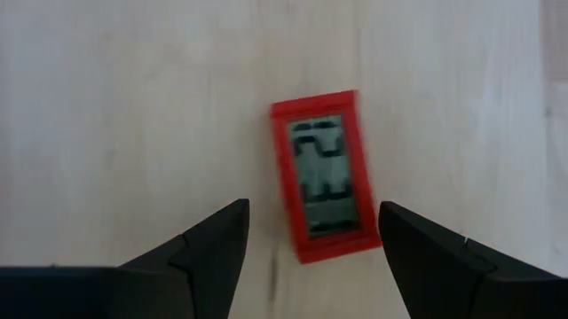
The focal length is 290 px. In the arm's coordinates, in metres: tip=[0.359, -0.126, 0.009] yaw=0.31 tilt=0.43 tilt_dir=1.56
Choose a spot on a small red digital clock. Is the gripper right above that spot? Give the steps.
Small red digital clock: pixel (326, 187)
Going straight down, the gripper lands at: (312, 211)
Offset right in the picture: about 0.005 m
Offset up in the picture: about 0.010 m
Picture right, in the arm's axes = (cos(yaw), sin(yaw)) = (cos(0.31), sin(0.31)) = (0.952, 0.305)
Picture up, in the arm's axes = (-sin(yaw), cos(yaw)) = (-0.305, 0.952)
Move = offset right * picture right + offset up * picture up = 0.005 * (0.952, 0.305) + 0.010 * (-0.305, 0.952) = (0.002, 0.011) m
New position = tip + move = (0.359, -0.126) + (0.002, 0.011) = (0.361, -0.115) m
Distance to move = sqrt(0.002^2 + 0.011^2) = 0.011 m
Lined up (within 0.02 m)? 0.011 < 0.02, so yes
